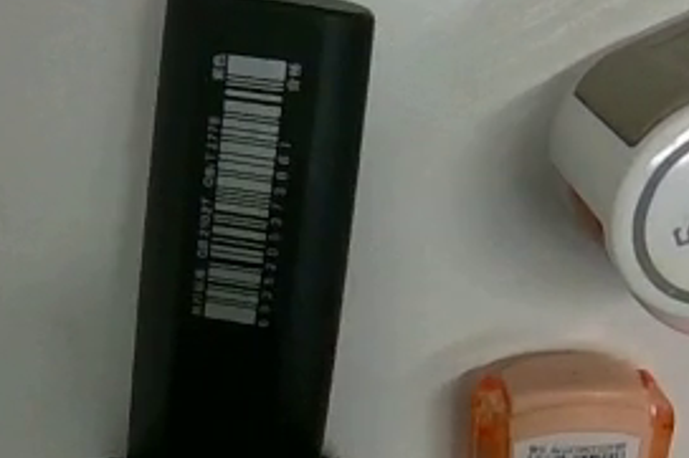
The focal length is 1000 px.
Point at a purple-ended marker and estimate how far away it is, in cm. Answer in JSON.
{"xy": [262, 67], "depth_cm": 11.1}
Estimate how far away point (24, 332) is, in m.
0.140
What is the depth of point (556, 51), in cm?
12.0
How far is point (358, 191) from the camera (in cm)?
12.9
